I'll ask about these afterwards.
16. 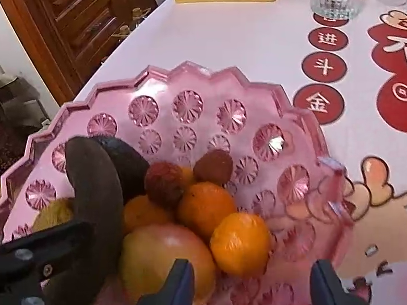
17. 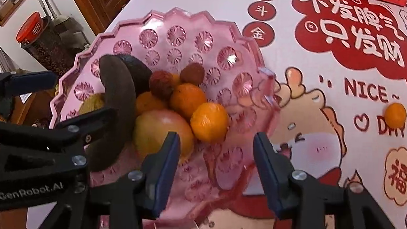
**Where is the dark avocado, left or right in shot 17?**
left

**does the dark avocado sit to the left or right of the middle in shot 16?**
left

